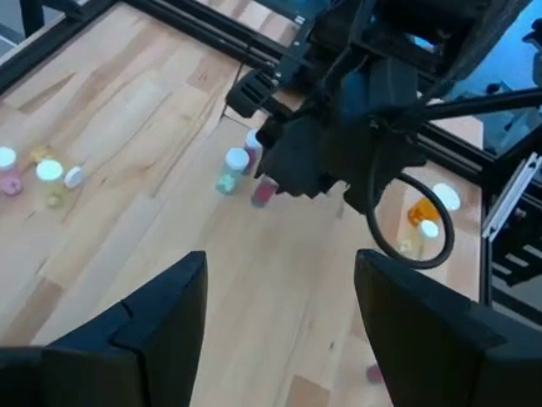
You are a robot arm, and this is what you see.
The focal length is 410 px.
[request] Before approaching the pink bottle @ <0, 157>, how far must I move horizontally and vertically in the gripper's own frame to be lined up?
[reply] Aligning the claw with the pink bottle @ <0, 157> in the gripper's frame takes 10.5 inches left and 1.9 inches down.
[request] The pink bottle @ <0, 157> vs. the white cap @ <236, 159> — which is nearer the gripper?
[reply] Among the pink bottle @ <0, 157> and the white cap @ <236, 159>, the end effector's fingertips are closer to the white cap.
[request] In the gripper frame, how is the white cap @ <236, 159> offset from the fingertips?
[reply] Using the gripper's own axes, the move from the fingertips to the white cap @ <236, 159> is 0.8 inches left, 2.3 inches down and 13.5 inches forward.
